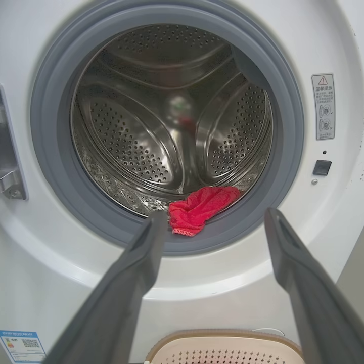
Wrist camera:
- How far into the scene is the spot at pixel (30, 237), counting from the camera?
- 0.361 metres
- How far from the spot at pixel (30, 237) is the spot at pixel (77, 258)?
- 0.070 metres
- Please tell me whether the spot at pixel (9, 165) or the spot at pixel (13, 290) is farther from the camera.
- the spot at pixel (13, 290)
